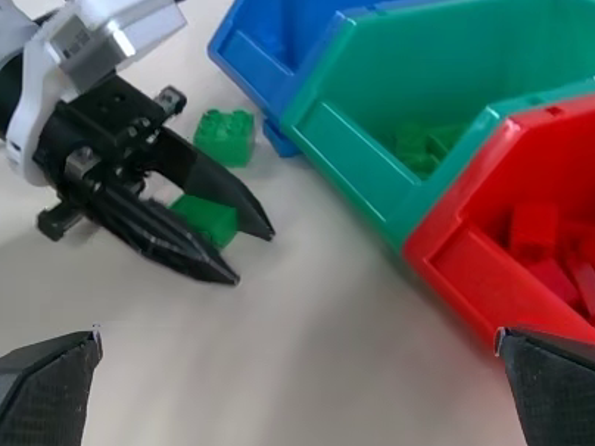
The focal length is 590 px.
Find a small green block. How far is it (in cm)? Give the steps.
Position in the image: (214, 221)
Edge pixels: (186, 196), (234, 235)
Span in pixels = √((234 - 186)² + (235 - 196)²) = 62 px
Physical span ≈ 3.3 cm
Distance = focal length × physical span / span in pixels = 590 × 3.3 / 62 = 31.4 cm
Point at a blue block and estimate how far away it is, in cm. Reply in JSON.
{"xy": [289, 9], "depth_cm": 39.7}
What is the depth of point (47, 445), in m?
0.078
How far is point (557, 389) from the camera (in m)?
0.084
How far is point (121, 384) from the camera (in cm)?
24.3
